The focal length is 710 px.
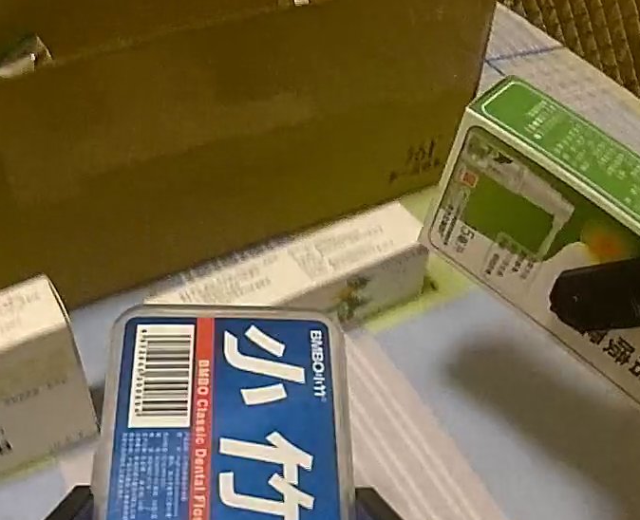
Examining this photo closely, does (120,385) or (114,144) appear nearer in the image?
(120,385)

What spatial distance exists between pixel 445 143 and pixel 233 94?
14.1 cm

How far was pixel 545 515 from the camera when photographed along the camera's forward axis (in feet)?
0.84

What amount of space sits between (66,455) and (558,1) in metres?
0.96

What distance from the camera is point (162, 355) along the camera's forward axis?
0.494ft

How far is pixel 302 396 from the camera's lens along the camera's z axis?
14.8cm

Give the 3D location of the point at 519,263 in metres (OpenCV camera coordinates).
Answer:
(0.060, 0.000, 0.207)

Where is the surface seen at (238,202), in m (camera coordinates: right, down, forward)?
(-0.036, -0.026, 0.317)

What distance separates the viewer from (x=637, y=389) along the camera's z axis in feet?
0.64

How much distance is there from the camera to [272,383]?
0.15 metres

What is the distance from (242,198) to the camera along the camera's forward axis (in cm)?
31.7

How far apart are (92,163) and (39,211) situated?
0.03 m

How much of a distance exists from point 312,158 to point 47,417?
0.16 m

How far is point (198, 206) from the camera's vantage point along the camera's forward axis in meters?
0.30

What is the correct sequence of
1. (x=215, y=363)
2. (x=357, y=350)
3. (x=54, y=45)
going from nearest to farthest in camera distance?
(x=215, y=363) < (x=357, y=350) < (x=54, y=45)

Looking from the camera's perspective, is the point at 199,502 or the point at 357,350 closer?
the point at 199,502

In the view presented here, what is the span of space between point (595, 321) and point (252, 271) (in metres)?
0.14

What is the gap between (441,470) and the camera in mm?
268

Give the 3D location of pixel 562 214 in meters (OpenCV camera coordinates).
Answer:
(0.067, -0.013, 0.188)

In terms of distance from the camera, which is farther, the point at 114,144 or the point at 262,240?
the point at 262,240

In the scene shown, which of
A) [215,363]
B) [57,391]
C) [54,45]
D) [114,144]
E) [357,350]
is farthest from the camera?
[54,45]

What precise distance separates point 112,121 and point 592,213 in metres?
0.17

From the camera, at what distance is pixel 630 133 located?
457 mm
